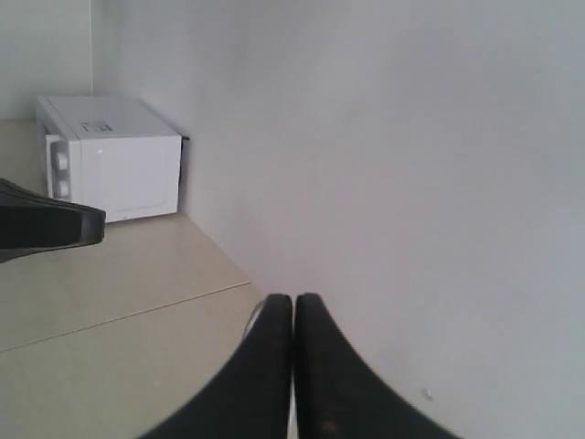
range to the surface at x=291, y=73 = 0.885 m
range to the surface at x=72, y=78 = 1.938 m
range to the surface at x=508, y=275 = 0.588 m
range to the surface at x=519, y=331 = 0.587 m
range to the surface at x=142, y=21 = 1.451 m
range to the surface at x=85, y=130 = 1.210 m
